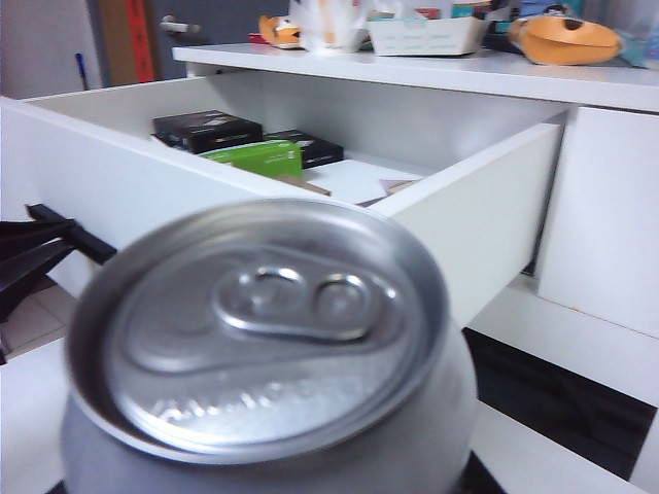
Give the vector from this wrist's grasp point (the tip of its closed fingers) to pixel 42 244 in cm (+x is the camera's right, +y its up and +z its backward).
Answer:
(-22.5, 3.8, -28.0)

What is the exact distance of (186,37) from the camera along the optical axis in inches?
60.13

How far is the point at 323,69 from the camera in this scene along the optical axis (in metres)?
0.557

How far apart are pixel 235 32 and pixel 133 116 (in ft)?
2.987

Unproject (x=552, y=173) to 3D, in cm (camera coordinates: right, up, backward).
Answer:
(20.5, 6.8, -44.3)

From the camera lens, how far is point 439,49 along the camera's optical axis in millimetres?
557

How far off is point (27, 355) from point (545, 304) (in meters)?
0.597

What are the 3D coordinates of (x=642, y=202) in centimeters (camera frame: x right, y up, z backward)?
(25.2, 3.6, -38.7)

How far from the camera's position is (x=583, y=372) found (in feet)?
1.553

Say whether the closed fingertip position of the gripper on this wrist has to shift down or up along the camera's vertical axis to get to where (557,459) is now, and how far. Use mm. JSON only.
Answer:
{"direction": "down", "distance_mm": 163}

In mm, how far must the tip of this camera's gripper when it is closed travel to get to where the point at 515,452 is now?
424

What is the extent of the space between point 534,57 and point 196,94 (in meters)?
0.491

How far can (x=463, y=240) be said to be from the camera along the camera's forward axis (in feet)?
1.084

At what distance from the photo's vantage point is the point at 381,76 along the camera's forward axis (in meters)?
0.508

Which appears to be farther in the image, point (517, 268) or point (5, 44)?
point (5, 44)

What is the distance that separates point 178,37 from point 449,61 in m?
1.287

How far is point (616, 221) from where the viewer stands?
404mm

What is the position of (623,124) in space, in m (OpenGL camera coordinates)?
(0.230, 0.097, -0.376)

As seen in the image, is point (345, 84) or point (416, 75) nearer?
point (416, 75)

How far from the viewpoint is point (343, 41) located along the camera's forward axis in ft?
2.048

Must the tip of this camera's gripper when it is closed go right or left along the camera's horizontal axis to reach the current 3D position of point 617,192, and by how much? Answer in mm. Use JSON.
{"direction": "right", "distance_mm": 246}

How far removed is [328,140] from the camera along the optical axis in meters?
0.745

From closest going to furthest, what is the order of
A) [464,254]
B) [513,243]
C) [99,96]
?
[464,254] < [513,243] < [99,96]

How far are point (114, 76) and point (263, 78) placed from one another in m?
1.257

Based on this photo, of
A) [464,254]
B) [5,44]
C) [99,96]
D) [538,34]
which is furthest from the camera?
[5,44]

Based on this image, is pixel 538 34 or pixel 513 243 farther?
pixel 538 34

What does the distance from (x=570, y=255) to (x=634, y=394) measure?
0.147 m
